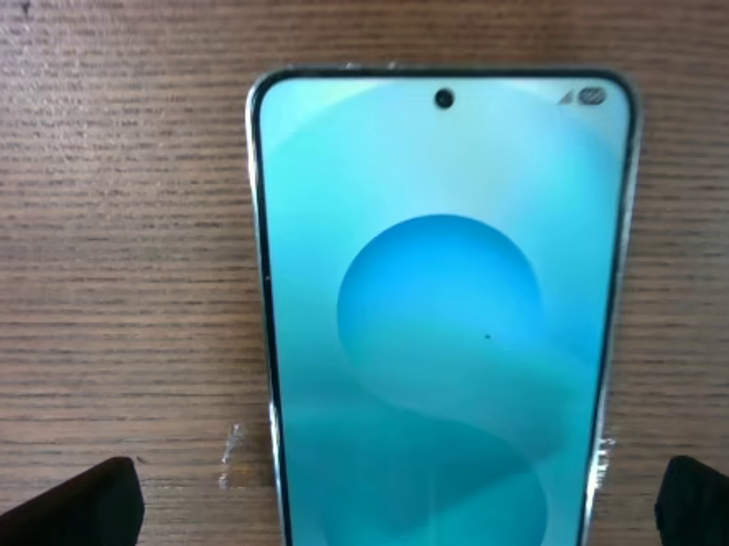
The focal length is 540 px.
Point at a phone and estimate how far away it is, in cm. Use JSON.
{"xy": [441, 175], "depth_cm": 9.8}
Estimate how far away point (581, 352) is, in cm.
10.8
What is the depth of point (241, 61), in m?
0.101
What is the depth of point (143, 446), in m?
0.124
